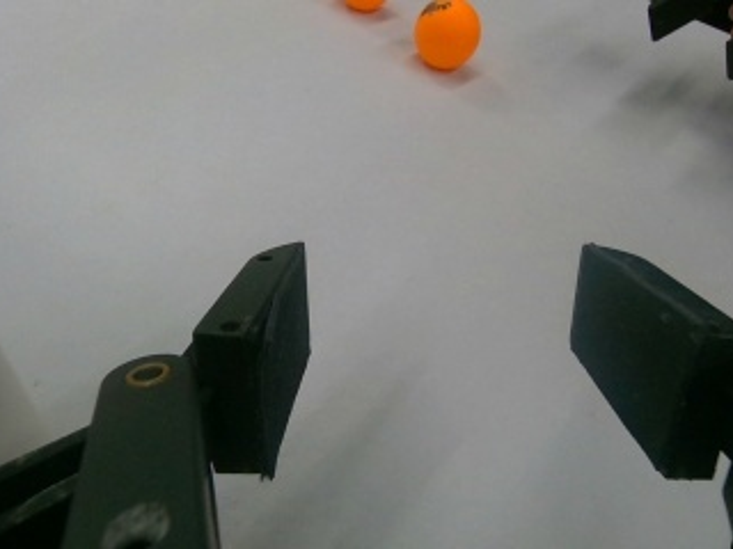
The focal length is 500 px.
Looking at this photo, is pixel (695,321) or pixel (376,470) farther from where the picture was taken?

Pixel (376,470) sits farther back.

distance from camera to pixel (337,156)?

Its depth is about 9.4 inches.

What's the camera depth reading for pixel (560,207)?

It's about 9.5 inches away.

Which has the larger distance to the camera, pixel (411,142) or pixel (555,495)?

The more distant is pixel (411,142).

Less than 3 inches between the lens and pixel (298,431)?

no

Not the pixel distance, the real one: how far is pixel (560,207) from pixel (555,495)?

approx 5.6 inches

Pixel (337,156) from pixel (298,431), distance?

Just about 5.3 inches.

